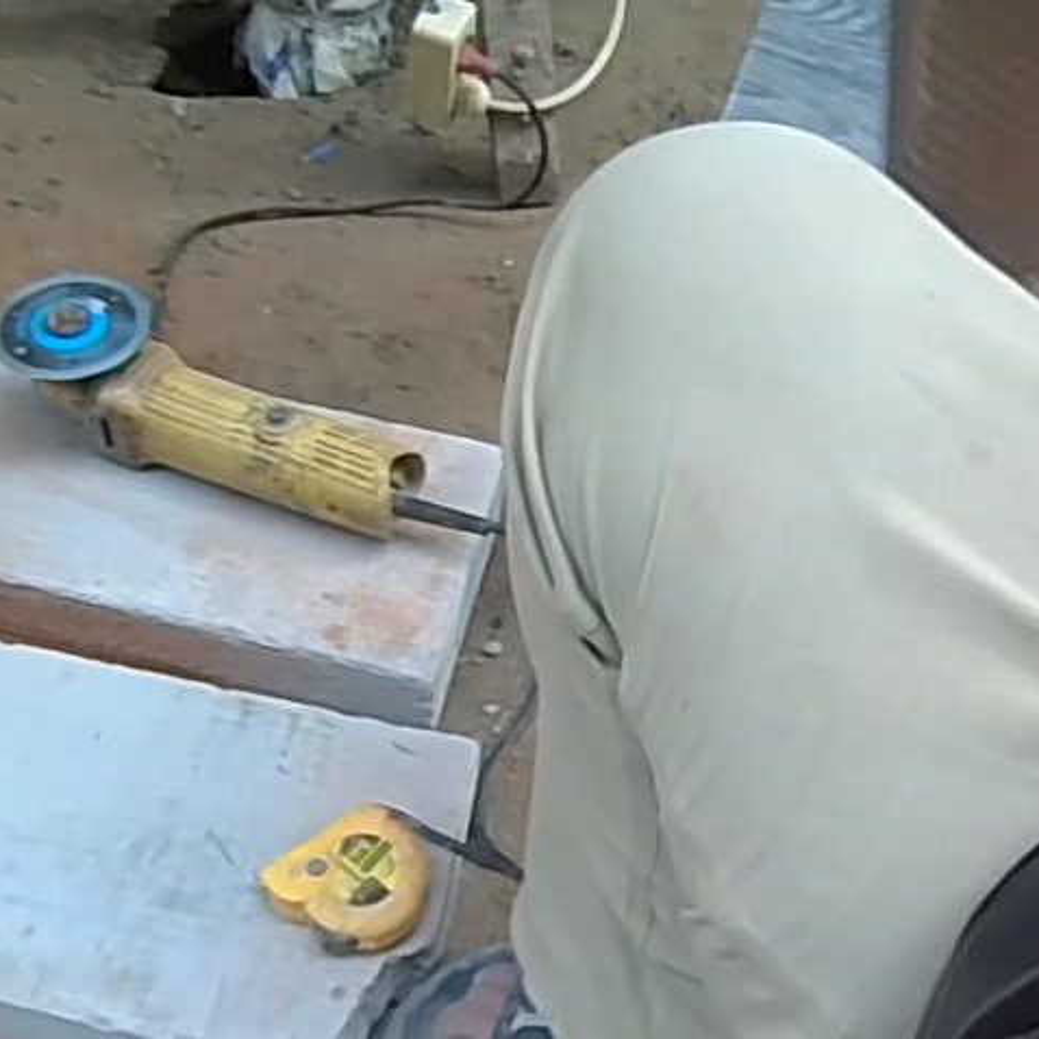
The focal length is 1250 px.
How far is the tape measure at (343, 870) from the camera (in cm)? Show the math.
Edge pixels: (281, 916), (416, 830)
Physical size: about 8.1 cm
Size in pixels = sqrt((416 - 281)^2 + (916 - 830)^2) = 160 px
Depth = focal length * physical size / size in pixels = 1250 * 8.1 / 160 = 63.3 cm
